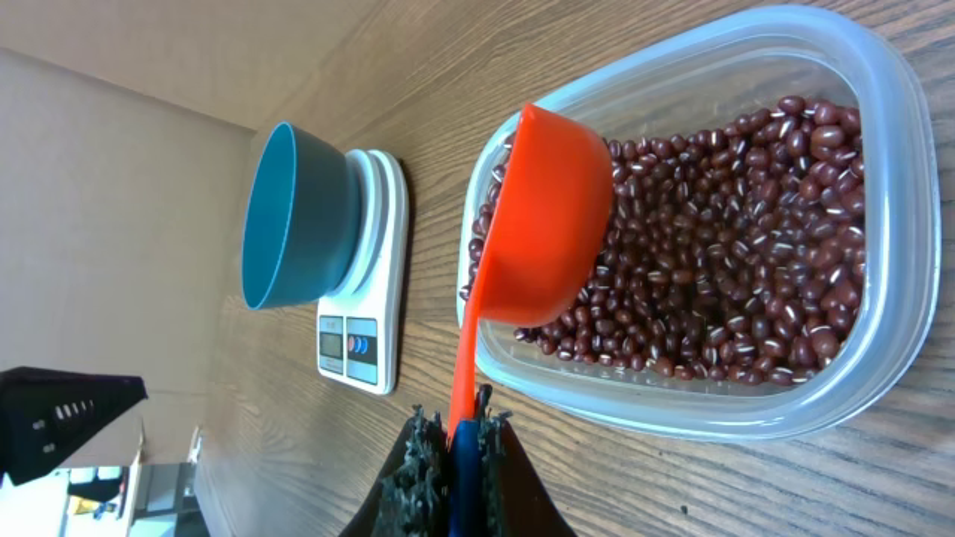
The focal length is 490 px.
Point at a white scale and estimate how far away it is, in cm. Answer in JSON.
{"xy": [355, 319], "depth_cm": 43.4}
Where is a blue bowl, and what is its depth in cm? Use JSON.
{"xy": [303, 215], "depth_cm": 36.1}
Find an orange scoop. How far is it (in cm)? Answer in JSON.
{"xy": [552, 214], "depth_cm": 13.0}
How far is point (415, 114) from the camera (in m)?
0.45
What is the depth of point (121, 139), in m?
0.97
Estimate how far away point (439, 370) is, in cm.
35.4
